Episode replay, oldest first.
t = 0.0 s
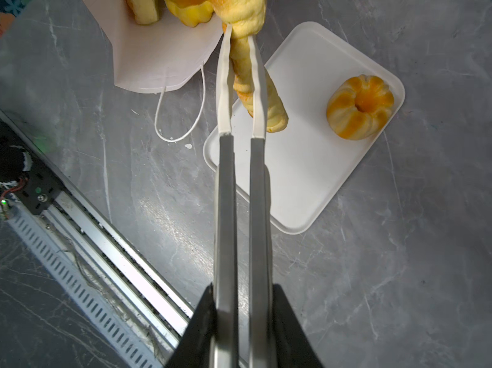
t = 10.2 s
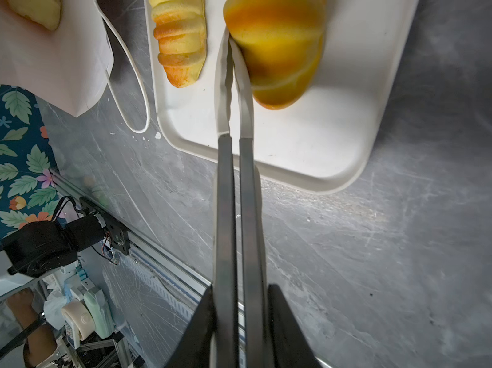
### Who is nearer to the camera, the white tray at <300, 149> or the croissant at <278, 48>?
the croissant

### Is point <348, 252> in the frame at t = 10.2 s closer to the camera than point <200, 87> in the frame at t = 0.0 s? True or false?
true

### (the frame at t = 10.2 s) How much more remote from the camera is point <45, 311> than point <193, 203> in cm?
48.0 centimetres

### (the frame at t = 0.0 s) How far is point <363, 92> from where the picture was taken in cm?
31.4 centimetres

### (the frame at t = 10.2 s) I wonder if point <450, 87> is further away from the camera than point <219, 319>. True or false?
true

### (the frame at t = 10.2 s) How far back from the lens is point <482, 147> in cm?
11.7 centimetres

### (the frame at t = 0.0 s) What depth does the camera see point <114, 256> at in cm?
36.3 centimetres

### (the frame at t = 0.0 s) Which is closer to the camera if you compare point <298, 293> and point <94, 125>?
point <298, 293>

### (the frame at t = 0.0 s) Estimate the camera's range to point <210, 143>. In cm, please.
36.6 centimetres

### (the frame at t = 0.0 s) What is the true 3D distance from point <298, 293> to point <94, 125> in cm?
46.9 centimetres

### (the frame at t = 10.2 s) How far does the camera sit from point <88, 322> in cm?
67.5 centimetres

